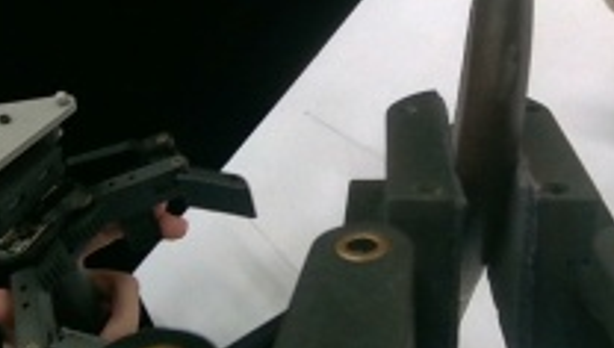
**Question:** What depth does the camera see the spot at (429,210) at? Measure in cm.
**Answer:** Close to 7.6 centimeters.

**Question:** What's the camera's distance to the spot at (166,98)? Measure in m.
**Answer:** That's 1.191 meters.

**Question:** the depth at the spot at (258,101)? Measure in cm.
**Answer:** Close to 125.9 centimeters.

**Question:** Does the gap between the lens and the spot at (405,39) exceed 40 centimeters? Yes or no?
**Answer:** yes

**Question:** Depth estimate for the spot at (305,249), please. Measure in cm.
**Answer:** I'd say 44.2 centimeters.

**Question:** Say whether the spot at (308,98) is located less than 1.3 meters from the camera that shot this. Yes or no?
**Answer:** yes

